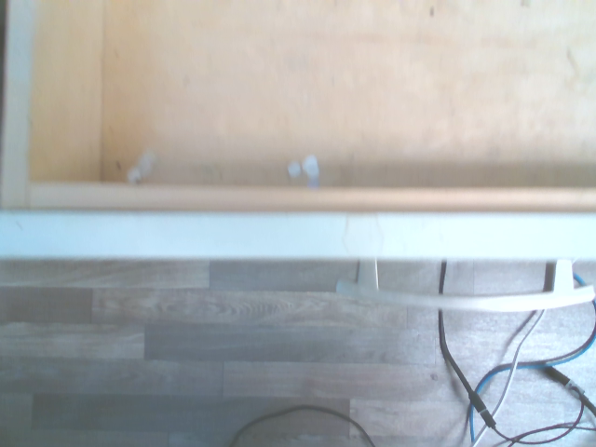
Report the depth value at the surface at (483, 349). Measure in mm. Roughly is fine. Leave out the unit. 1052
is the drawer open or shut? it's open
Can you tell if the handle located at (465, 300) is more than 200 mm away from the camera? yes
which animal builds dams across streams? a beaver
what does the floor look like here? it's covered in greyish wood-look planks.
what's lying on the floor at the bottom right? some tangled cables
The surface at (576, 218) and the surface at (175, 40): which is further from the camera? surface at (175, 40)
